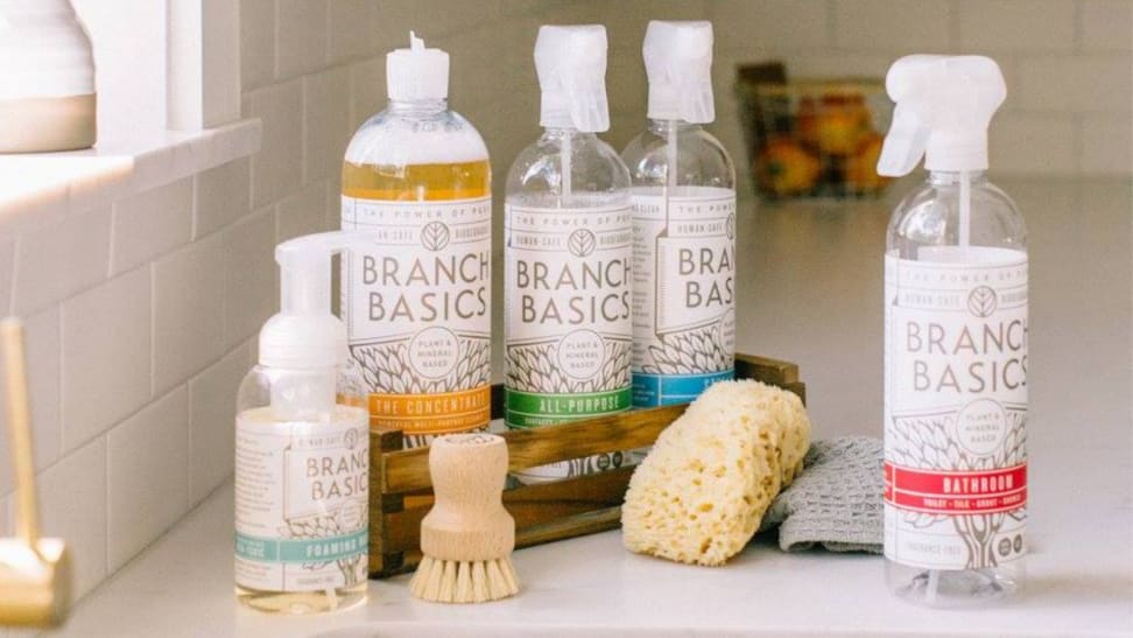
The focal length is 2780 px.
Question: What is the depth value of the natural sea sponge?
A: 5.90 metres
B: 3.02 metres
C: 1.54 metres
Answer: C

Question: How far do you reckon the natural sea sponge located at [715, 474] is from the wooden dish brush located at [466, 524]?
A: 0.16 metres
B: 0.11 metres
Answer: A

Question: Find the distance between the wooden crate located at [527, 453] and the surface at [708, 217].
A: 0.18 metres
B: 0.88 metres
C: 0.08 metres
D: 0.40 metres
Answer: A

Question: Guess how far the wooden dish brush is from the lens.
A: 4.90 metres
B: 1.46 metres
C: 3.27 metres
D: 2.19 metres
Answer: B

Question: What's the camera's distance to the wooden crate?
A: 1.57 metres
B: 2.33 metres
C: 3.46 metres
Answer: A

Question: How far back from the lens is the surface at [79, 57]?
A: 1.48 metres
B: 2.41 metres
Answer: A

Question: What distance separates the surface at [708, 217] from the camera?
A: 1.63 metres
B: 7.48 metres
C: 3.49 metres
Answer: A

